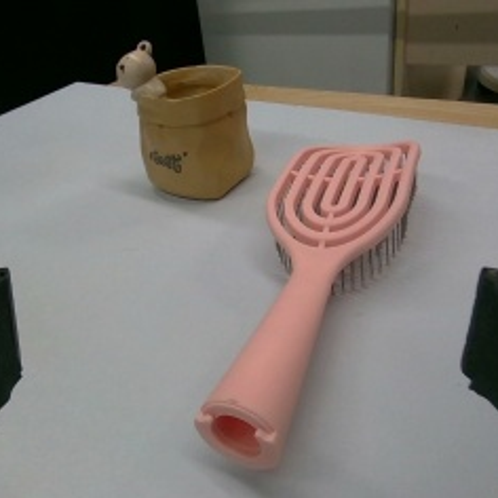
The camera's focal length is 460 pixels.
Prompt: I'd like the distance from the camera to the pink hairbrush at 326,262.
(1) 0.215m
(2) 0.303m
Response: 1

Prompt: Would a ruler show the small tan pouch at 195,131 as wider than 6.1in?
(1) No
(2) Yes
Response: 1

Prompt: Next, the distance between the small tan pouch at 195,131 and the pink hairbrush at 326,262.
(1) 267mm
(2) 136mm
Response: 2

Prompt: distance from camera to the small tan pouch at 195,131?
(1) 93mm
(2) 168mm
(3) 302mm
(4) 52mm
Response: 3

